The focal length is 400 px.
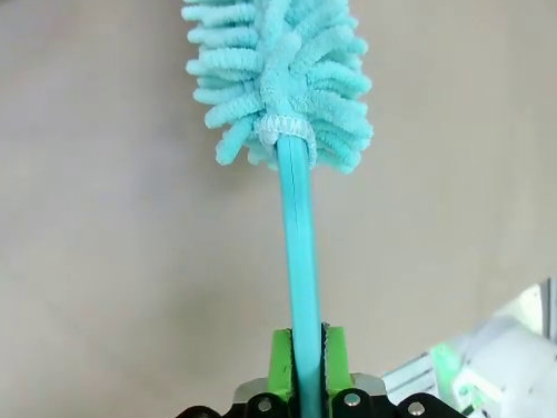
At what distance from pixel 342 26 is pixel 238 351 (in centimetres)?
25.4

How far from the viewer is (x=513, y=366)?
0.459 meters

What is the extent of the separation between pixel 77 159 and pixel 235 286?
0.499 ft

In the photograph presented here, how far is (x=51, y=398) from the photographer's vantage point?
26.5 centimetres

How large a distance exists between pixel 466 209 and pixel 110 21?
35.1 centimetres

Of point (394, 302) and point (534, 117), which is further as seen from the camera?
point (534, 117)

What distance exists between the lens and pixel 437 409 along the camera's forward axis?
3.57 inches

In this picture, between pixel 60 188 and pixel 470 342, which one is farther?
pixel 470 342

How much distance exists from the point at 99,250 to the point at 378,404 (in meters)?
0.238

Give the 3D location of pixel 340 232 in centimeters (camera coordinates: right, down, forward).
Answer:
(5.0, 1.9, 32.4)

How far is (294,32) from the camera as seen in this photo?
0.415 ft

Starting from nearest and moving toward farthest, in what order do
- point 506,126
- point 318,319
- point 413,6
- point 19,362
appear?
1. point 318,319
2. point 19,362
3. point 413,6
4. point 506,126

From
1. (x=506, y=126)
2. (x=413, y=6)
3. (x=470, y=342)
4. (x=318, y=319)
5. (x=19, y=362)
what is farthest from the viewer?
(x=470, y=342)

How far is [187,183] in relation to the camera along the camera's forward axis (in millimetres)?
290

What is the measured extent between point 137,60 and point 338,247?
21.5 cm

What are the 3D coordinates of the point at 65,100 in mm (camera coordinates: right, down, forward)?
(-156, -82, 261)

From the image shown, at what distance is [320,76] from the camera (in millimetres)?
131

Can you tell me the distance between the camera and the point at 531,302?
56.7 cm

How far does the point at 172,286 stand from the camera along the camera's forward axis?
0.290 metres

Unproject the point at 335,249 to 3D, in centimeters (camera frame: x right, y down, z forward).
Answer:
(4.6, 3.3, 32.4)

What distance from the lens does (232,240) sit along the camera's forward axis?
11.84 inches

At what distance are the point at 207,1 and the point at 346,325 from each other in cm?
27.4
